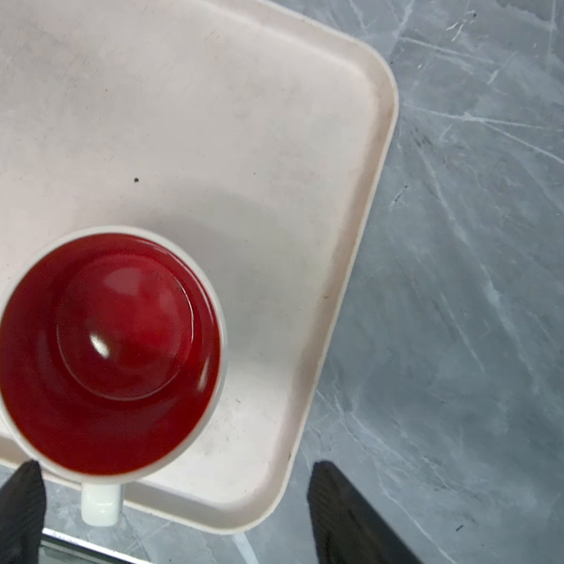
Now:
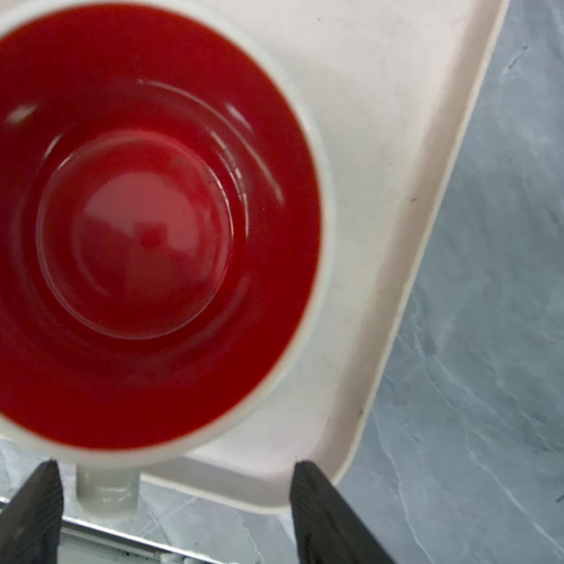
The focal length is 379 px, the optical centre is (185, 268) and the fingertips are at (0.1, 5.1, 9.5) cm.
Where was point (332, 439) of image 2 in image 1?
[272, 477]
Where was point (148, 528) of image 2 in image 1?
[133, 547]
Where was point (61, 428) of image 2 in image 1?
[71, 459]
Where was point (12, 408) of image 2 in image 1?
[42, 445]
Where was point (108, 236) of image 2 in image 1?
[106, 327]
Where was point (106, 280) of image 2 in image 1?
[103, 357]
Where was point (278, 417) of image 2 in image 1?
[231, 459]
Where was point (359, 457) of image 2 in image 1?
[294, 492]
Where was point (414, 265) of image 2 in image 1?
[325, 346]
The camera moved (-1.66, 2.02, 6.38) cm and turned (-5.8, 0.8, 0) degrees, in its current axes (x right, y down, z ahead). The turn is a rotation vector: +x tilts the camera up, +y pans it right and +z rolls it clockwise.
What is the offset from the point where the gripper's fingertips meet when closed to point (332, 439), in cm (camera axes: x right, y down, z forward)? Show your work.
Match in image 1: (272, 477)
Lens distortion: small
Corrected for the turn = (272, 477) rotated by (5.8, -0.8, 0) degrees = (262, 429)
Parallax in x = 262 - 332 = -70 px
Pixels from centre = 262 - 185 = 77 px
Depth = (focal length * move right - pixels from centre * move ahead) / parallax = (379 * (-1.66) - 77 * 6.38) / (-70) = (-629.14 - 491.26) / (-70) = -1120.4 / (-70) = 16.0 cm
Right of the camera: about 6.2 cm
Down from the camera: about 6.7 cm
From the fingertips = (right, down, depth) - fingertips = (6.2, 6.7, 16.0) - (0.1, 5.1, 9.5) = (6.1, 1.6, 6.5) cm
Is that point where the fingertips would close? no
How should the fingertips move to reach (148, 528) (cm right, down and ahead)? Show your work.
Match in image 1: (133, 547)
Lens distortion: small, but non-square pixels can throw off triangulation
Depth by eye: about 16.5 cm
Right of the camera: about -1.6 cm
Down from the camera: about 10.6 cm
From the fingertips = (right, down, depth) - fingertips = (-1.6, 10.6, 16.5) - (0.1, 5.1, 9.5) = (-1.7, 5.5, 7.0) cm
Is that point where the fingertips would close? no
